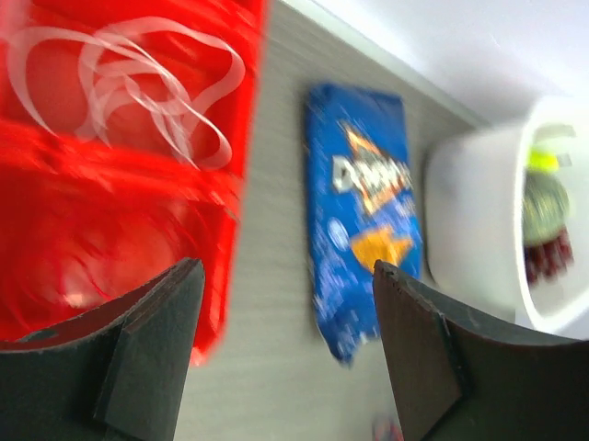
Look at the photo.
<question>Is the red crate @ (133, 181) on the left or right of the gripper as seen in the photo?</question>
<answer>left</answer>
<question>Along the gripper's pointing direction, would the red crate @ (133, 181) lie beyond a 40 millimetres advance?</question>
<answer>yes</answer>
